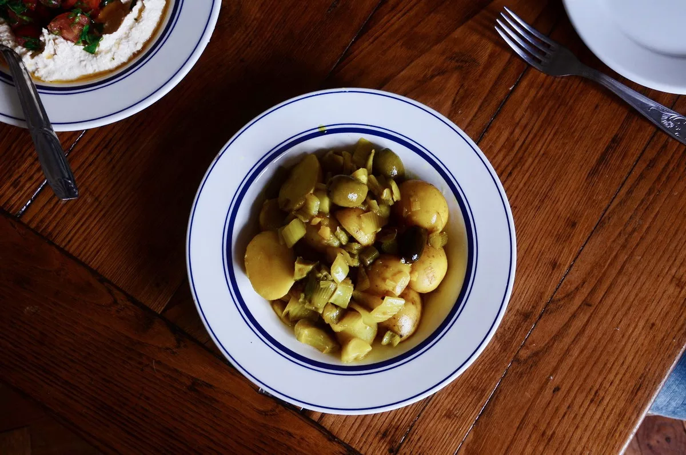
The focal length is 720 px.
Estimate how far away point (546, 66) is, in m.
0.576
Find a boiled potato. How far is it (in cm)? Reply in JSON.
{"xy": [270, 265], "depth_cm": 50.6}
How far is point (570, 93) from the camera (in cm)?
58.2
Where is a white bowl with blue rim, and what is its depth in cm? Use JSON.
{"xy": [458, 289], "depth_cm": 52.8}
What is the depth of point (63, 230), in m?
0.550
